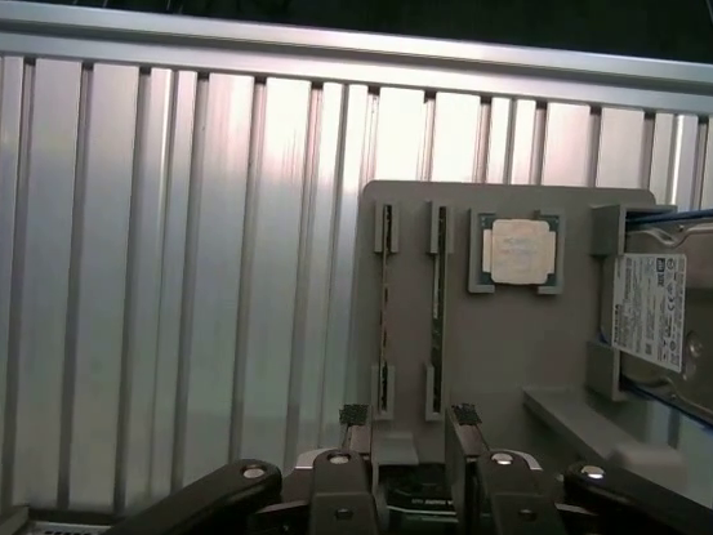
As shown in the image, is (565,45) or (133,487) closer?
(133,487)

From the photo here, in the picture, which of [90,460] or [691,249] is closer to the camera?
[691,249]

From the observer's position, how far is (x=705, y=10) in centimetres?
119.3

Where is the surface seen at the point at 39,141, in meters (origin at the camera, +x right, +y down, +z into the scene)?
(-0.221, -0.088, 0.359)

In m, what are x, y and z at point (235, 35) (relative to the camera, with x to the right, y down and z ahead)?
(-0.084, -0.162, 0.354)

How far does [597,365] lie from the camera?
33.5 centimetres

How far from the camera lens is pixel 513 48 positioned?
0.35 metres

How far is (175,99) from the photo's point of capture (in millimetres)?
357

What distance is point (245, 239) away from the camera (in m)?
0.36

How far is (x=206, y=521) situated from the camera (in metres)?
0.09

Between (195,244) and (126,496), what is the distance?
185 mm

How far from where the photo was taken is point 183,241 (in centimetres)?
35.8

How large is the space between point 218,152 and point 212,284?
0.09 metres

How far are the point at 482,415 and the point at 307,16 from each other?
109.1 centimetres

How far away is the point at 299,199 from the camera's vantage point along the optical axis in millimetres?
358

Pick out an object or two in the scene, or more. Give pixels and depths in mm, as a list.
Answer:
- silver processor (521,252): 336 mm
- hard drive (689,322): 248 mm

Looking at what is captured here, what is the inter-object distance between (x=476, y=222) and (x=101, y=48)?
286 mm
